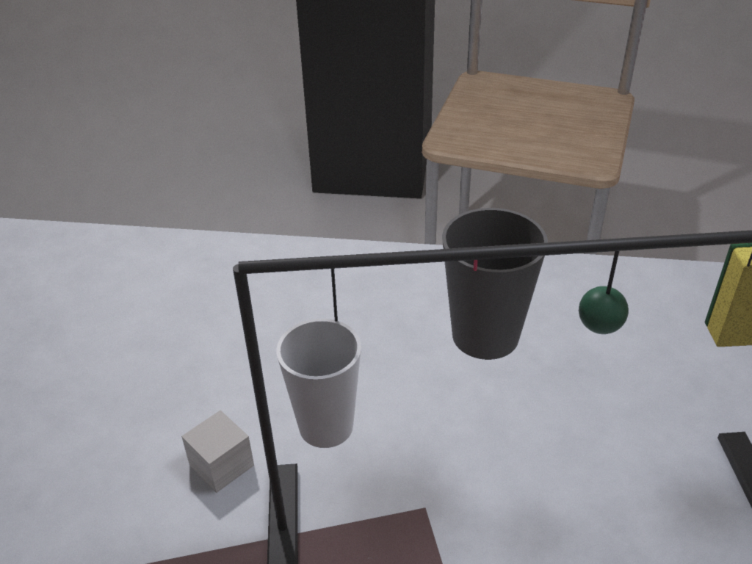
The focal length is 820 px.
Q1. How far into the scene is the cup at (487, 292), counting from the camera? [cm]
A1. That's 65.1 cm.

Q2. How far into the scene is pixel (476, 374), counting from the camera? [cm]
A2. That's 101.9 cm.

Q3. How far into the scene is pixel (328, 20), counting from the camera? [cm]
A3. That's 215.3 cm.

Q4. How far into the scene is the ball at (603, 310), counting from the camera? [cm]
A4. That's 65.7 cm.

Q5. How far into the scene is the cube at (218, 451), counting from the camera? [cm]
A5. That's 87.3 cm.

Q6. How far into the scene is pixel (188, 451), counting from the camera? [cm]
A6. That's 89.8 cm.

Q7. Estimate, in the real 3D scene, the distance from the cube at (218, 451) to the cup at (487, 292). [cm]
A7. It comes to 38.0 cm.

